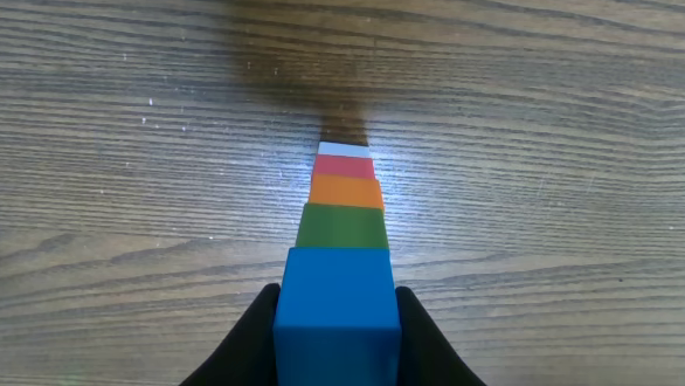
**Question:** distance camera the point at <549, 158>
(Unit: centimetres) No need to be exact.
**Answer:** 20 centimetres

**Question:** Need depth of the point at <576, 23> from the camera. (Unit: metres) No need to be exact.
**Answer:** 0.17 metres

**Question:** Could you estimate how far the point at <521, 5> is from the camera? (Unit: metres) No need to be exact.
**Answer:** 0.17 metres

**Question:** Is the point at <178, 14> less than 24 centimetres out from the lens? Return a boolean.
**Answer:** true

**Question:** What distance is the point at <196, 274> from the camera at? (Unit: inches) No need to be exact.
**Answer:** 9 inches

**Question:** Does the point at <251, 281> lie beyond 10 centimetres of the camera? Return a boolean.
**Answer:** true

